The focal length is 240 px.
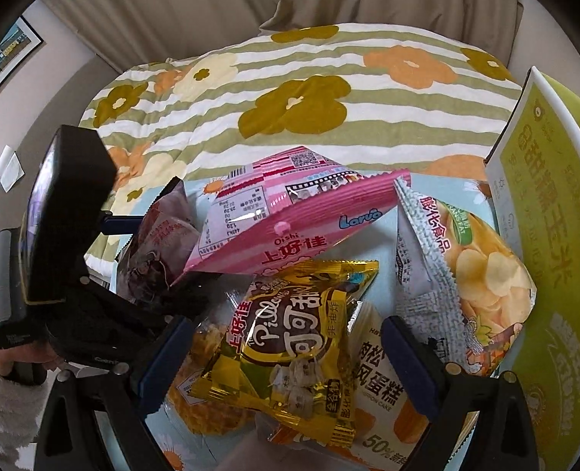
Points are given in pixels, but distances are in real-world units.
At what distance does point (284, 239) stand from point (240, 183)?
41mm

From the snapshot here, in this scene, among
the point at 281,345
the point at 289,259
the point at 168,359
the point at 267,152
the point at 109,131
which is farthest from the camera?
the point at 109,131

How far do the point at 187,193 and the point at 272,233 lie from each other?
148 millimetres

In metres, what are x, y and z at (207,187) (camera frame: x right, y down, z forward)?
(-0.078, -0.046, 0.211)

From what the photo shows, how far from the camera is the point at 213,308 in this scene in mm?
154

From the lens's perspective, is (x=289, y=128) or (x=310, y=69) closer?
(x=289, y=128)

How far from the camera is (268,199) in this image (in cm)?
10.6

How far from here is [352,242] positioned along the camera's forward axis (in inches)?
6.00

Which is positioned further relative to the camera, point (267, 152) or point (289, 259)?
point (267, 152)

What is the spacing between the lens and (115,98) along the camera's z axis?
70.6cm

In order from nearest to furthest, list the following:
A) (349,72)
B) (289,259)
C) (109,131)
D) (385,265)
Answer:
(289,259) < (385,265) < (349,72) < (109,131)

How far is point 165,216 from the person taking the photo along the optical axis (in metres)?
0.136

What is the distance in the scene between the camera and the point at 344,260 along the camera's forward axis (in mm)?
149

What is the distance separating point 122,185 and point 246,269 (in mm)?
607

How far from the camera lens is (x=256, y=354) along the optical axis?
0.094 meters

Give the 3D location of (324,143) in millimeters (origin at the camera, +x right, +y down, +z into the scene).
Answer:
(66, -174, 415)

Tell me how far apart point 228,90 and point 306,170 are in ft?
2.130

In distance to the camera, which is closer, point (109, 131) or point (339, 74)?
point (339, 74)

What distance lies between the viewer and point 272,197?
10.6 cm

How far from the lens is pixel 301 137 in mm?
434

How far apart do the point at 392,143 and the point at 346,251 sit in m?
0.330

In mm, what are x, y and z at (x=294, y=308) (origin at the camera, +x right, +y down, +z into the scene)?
(2, 32, 101)

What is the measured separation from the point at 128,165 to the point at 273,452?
75.7 centimetres
